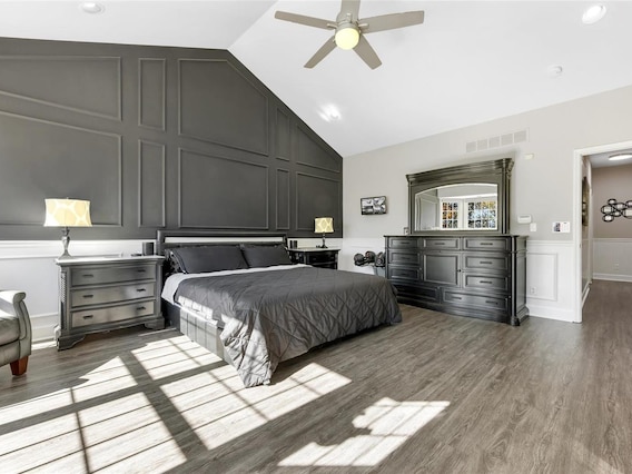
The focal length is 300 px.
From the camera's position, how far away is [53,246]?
331cm

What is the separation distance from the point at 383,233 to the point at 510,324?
8.56 ft

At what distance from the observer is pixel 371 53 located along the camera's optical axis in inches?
120

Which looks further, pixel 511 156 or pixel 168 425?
pixel 511 156

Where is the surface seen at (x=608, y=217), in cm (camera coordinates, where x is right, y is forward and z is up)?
(701, 725, 47)

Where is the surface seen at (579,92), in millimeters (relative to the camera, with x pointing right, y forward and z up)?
(3245, 3726, 1777)

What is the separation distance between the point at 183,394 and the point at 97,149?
3051mm

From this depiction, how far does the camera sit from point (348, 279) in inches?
132

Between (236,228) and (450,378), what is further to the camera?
(236,228)

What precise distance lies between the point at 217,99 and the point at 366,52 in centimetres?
258

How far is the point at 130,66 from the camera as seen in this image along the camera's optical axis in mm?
3810

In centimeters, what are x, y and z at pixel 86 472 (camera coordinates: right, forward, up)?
(-107, 141, -110)

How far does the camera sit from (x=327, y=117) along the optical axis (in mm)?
5465

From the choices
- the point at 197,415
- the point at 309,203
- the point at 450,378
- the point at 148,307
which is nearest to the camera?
the point at 197,415

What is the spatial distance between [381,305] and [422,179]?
2610mm

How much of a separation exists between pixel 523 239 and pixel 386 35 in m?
3.14

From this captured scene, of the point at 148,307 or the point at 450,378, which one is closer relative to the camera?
the point at 450,378

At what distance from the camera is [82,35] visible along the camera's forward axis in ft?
11.1

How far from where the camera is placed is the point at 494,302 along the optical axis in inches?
154

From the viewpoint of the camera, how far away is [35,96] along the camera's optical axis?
320 cm

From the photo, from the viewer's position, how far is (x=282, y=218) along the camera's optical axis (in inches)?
215

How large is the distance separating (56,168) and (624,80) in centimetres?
643

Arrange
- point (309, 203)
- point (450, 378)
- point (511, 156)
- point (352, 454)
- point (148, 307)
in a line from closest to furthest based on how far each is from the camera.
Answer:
point (352, 454) < point (450, 378) < point (148, 307) < point (511, 156) < point (309, 203)
